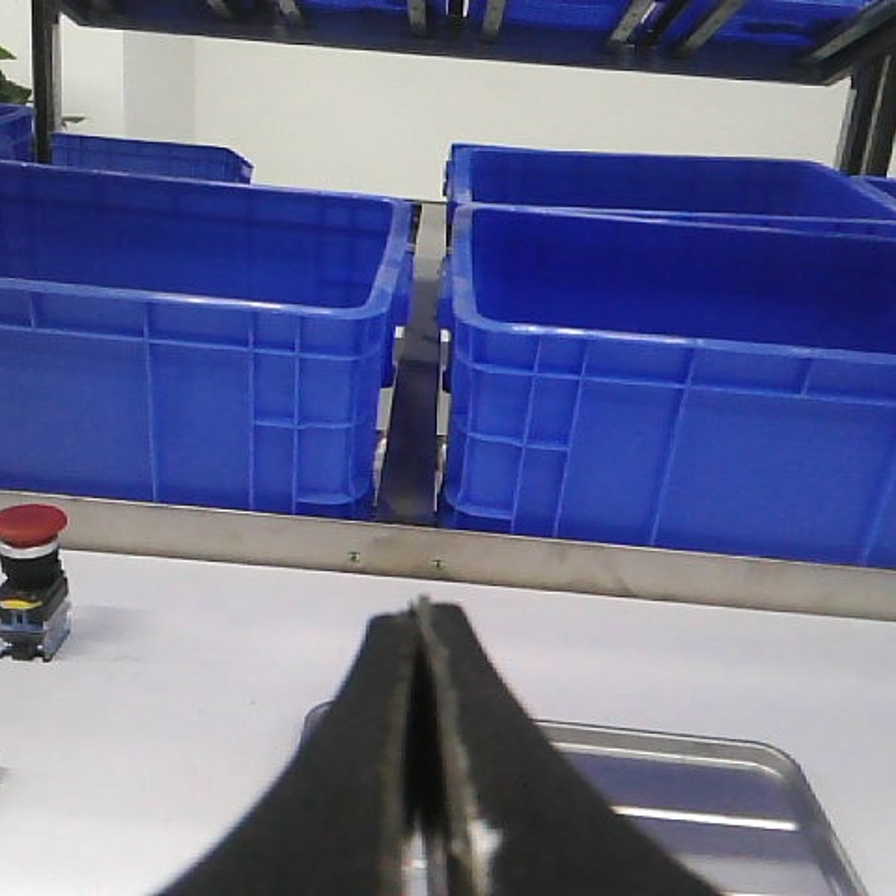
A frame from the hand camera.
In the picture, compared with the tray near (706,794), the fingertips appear higher.
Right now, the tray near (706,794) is 36.2 cm from the gripper tips.
